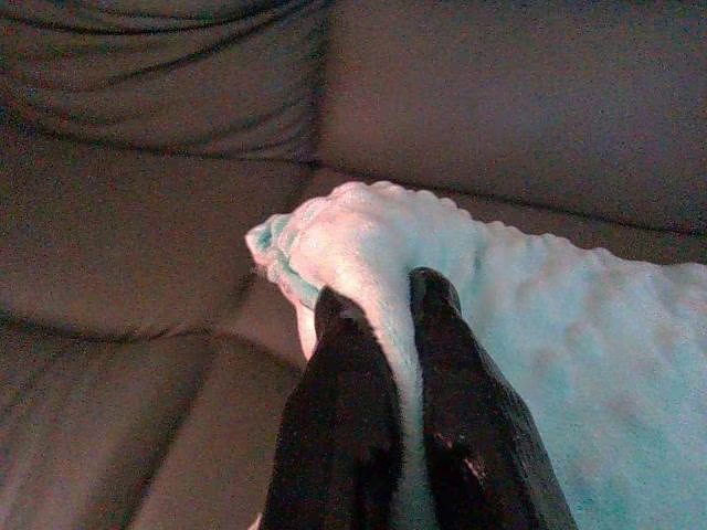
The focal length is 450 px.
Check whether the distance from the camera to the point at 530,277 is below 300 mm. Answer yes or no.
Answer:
Yes
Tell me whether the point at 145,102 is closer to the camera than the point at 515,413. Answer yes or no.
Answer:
No
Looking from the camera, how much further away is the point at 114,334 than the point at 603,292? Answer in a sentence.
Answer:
The additional distance from the camera to the point at 114,334, beyond the point at 603,292, is 298 mm.
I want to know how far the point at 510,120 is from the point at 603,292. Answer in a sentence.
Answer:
As the crow flies, the point at 510,120 to the point at 603,292 is 421 mm.
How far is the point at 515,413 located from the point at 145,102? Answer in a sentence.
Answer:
The straight-line distance between the point at 515,413 and the point at 145,102 is 619 mm.
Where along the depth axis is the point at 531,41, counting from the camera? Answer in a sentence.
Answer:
The camera sees the point at 531,41 at a depth of 476 mm.
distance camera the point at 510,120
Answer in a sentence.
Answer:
From the look of it, the point at 510,120 is 501 mm from the camera.
